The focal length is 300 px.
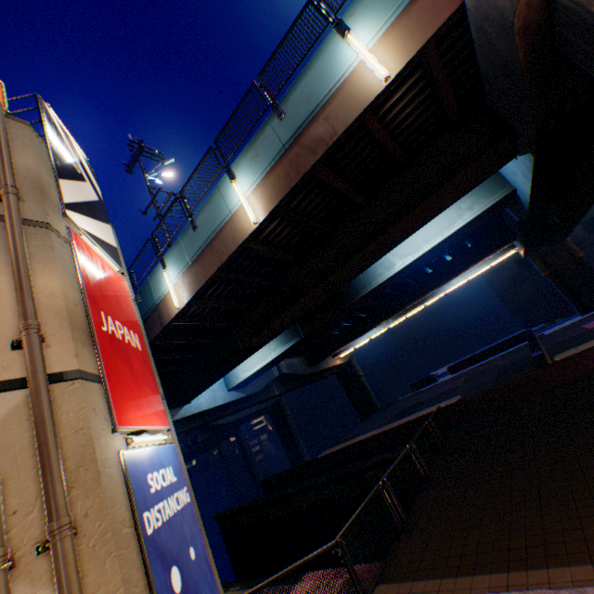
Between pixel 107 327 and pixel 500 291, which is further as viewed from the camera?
pixel 500 291

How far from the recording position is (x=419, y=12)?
6.55 metres

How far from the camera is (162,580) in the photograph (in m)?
4.32

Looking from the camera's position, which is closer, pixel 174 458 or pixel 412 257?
pixel 174 458

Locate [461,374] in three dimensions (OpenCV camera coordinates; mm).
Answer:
(16311, 7673, 29406)

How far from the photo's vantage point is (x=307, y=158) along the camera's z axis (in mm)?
8281

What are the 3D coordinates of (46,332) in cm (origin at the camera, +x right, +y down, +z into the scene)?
(-384, 55, 455)

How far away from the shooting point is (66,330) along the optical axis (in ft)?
15.6

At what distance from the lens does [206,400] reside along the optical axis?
21.5 meters

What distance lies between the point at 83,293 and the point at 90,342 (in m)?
1.06

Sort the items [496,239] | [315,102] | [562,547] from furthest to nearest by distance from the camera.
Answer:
[496,239], [315,102], [562,547]

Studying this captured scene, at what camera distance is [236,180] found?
9.93m

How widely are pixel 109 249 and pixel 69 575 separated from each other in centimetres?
729

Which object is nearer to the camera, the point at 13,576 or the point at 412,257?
the point at 13,576

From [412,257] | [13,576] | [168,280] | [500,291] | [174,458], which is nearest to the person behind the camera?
[13,576]

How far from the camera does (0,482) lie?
10.4 feet

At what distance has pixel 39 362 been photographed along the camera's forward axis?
3.97 m

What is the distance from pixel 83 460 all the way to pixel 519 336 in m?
36.1

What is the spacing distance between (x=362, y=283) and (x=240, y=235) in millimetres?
8954

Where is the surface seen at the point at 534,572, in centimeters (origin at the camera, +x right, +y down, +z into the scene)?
(363, 421, 454)

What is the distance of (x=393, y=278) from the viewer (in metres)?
16.5

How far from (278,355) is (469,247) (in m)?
17.1

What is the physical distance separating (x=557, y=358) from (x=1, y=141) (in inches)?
926
